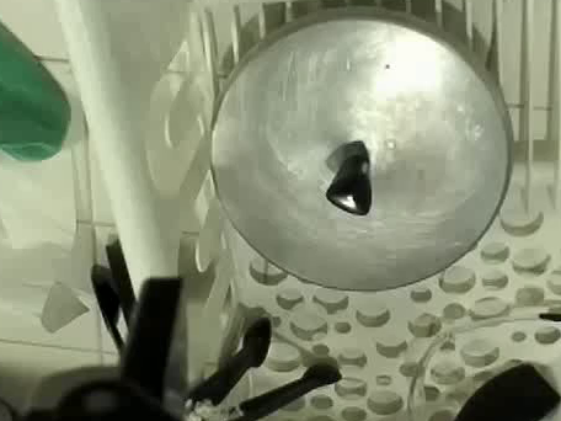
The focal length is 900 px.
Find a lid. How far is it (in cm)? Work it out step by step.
Pixel: (359, 154)
Edges: (212, 149), (509, 149)
Size in pixels = 509 - 212 = 297 px
Physical size: about 15.1 cm
Distance = focal length * physical size / size in pixels = 900 * 15.1 / 297 = 45.8 cm
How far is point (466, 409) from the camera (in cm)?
58.9
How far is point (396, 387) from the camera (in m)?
0.613
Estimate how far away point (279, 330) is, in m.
0.599
